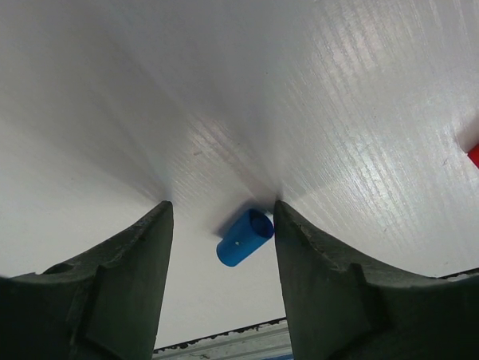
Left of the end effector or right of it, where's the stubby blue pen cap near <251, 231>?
Right.
